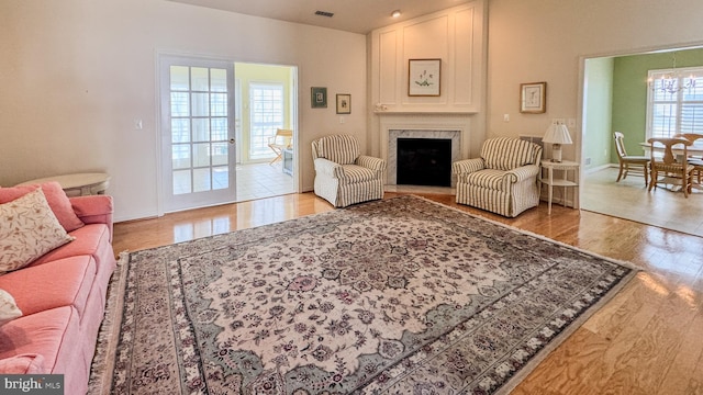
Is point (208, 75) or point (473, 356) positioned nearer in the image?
point (473, 356)

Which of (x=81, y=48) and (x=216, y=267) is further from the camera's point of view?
(x=81, y=48)

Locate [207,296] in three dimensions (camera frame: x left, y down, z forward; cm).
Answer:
(107, 74, 274)

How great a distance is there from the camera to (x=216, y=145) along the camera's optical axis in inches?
212

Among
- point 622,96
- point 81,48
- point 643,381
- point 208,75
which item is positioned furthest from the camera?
point 622,96

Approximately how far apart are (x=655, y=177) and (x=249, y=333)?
702 centimetres

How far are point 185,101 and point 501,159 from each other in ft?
14.8

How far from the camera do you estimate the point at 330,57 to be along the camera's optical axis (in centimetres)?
627

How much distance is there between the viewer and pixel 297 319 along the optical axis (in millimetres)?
2430

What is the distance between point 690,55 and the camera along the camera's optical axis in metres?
7.15

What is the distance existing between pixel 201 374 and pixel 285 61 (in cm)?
492

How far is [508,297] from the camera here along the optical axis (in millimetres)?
2695

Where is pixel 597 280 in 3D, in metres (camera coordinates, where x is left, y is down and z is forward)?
(-1.97, 0.66, 2.96)

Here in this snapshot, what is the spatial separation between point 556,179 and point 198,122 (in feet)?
16.8

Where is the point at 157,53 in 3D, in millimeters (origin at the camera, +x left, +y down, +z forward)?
(2439, -1817, 4641)

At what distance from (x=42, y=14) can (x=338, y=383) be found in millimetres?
4765

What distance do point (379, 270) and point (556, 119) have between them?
3.63 meters

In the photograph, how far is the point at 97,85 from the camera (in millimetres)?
4289

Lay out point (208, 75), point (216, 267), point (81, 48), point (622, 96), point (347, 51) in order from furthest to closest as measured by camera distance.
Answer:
point (622, 96), point (347, 51), point (208, 75), point (81, 48), point (216, 267)

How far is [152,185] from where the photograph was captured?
4.84 metres

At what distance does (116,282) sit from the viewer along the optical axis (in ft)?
9.75

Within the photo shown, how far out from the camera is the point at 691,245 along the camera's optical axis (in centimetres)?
371

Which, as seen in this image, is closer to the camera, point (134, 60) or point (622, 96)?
point (134, 60)
